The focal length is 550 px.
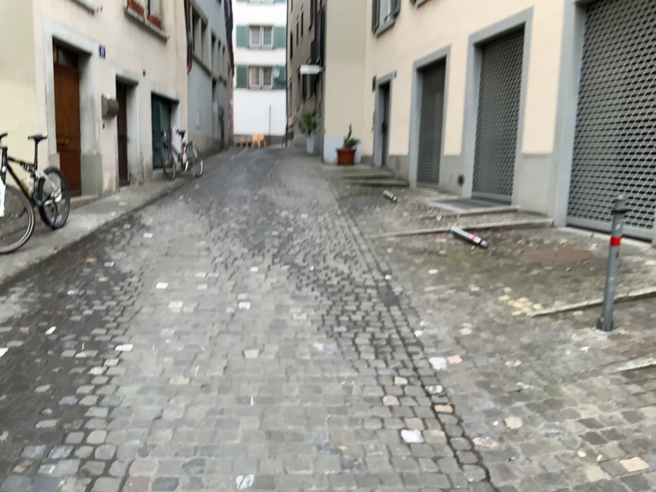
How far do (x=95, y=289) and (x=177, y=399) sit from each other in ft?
6.21

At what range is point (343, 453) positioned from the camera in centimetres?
232

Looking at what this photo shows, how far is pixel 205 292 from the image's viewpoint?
4188 mm

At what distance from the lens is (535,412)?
2.65m

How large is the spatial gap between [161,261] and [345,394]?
9.12 ft

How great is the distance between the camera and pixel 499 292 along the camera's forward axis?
166 inches

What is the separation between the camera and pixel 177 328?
3512 millimetres

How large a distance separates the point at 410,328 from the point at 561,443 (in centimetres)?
138

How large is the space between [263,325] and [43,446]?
1573mm

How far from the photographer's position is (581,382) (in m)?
2.91

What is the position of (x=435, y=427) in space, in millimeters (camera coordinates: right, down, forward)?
(520, 837, 2533)

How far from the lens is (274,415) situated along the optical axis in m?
2.57

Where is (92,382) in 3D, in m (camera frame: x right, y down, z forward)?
(-1.17, 0.69, 2.81)

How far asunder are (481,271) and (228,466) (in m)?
3.18

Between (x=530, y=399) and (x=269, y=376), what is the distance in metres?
1.34

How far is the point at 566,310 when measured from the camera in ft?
12.4

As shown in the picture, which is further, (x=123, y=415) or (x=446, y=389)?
(x=446, y=389)

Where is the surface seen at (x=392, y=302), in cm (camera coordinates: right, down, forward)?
(52, 42, 414)

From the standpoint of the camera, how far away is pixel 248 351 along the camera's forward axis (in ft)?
10.6
